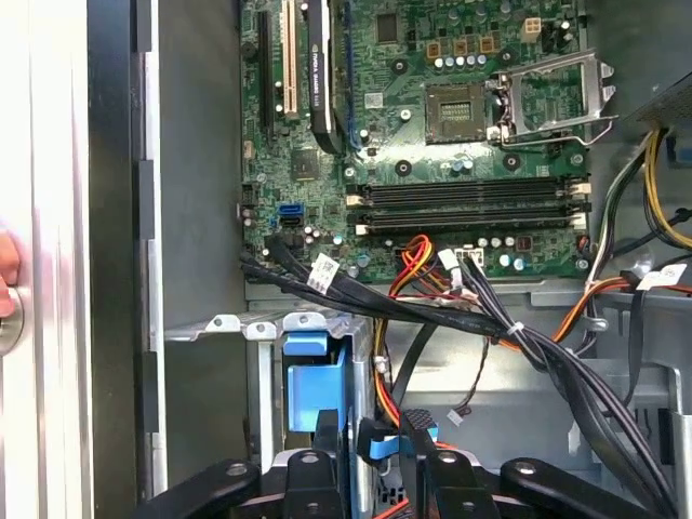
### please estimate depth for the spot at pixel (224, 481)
About 10.0 centimeters from the camera.

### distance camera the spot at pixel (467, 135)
The depth is 30.1 centimeters.

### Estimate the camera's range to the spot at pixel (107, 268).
16.5 centimeters.

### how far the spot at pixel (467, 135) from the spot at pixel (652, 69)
Around 10.8 centimeters.

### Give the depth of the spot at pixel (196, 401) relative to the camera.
I'd say 24.3 centimeters.

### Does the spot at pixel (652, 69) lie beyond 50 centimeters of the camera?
No.

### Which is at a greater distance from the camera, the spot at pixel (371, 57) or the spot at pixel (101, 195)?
Farther: the spot at pixel (371, 57)

